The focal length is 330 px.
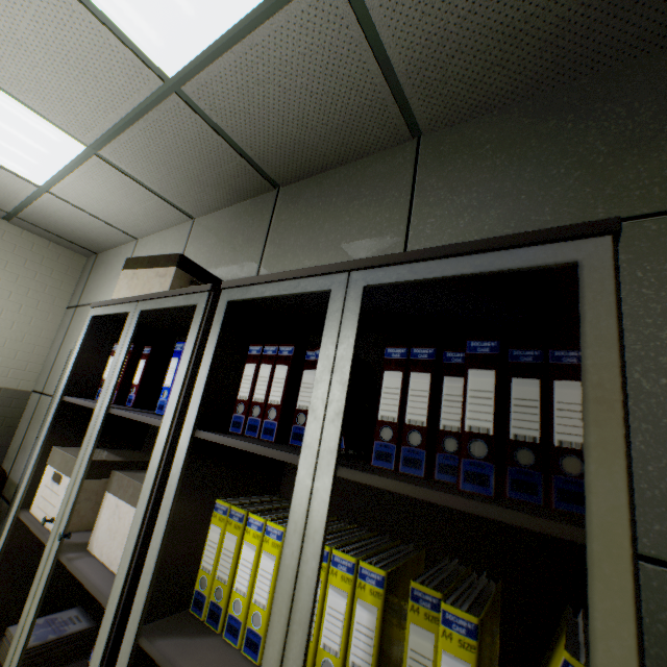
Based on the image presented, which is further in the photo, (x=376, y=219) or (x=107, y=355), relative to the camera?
(x=107, y=355)

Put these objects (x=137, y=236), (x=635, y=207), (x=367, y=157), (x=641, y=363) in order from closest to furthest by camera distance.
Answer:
(x=641, y=363) → (x=635, y=207) → (x=367, y=157) → (x=137, y=236)

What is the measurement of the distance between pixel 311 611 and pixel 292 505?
0.19 meters

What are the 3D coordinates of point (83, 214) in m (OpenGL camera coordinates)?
(-2.34, 1.12, -3.13)

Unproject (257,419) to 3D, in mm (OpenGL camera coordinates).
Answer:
(-256, -291, -1130)

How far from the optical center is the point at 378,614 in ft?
2.49

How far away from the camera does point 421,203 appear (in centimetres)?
159

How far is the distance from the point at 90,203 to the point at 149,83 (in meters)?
1.72

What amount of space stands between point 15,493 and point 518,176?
15.3 ft

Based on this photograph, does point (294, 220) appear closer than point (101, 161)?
Yes

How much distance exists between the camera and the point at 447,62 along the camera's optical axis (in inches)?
53.9

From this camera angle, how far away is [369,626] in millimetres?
760

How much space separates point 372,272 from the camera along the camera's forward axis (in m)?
0.85

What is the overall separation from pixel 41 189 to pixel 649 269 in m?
4.07

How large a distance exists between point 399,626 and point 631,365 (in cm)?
97

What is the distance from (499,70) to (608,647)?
178 centimetres

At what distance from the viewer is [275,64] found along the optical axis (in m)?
1.50

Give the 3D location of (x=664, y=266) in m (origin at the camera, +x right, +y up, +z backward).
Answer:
(1.00, 0.20, -1.01)

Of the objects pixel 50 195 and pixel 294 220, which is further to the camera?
pixel 50 195

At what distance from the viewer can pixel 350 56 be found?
55.6 inches

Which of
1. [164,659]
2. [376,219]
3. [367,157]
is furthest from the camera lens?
[367,157]

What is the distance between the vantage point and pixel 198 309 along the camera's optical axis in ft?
4.08

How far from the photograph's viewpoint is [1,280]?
140 inches
